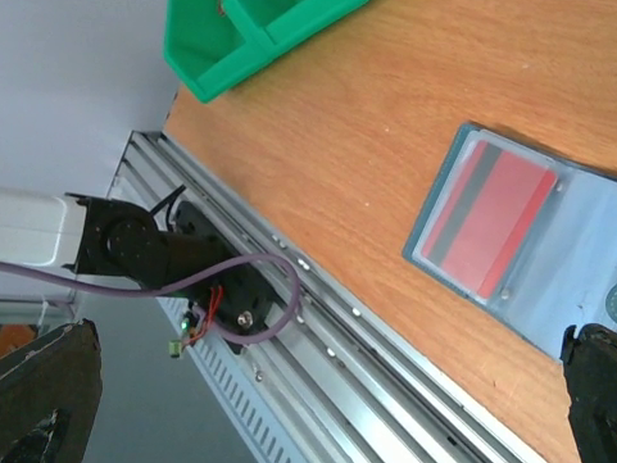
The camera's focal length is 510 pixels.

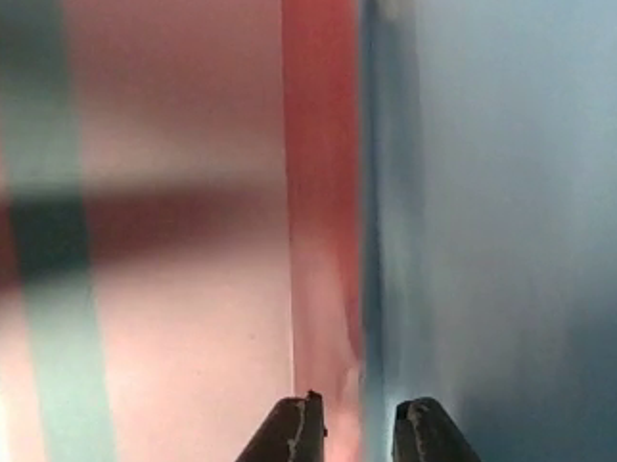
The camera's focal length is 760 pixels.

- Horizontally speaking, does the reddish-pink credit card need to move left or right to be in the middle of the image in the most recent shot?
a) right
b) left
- a)
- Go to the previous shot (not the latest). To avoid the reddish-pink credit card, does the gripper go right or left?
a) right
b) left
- b)
